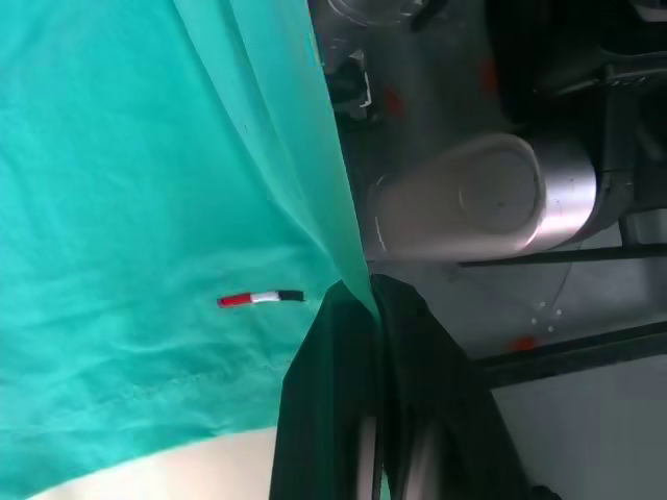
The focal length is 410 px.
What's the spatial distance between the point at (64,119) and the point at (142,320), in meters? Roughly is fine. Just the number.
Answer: 0.08
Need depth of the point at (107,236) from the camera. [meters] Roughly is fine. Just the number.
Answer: 0.16
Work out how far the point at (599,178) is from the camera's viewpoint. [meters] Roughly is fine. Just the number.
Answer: 0.26
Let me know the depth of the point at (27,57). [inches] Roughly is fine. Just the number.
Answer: 6
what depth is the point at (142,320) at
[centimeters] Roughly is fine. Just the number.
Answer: 16
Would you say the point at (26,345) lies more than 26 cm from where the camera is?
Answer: no
